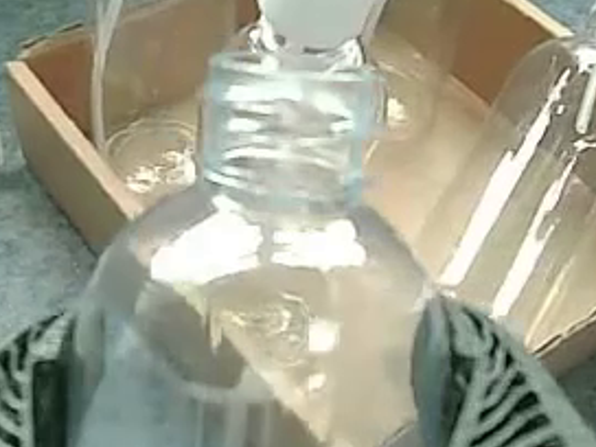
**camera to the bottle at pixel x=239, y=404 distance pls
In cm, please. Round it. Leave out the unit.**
11

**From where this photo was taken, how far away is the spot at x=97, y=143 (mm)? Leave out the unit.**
297

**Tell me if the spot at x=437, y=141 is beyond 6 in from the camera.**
Yes.

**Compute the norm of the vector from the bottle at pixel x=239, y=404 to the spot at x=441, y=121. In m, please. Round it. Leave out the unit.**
0.24

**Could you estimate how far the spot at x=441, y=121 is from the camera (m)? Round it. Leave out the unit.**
0.34

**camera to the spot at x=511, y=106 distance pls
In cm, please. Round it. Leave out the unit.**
28

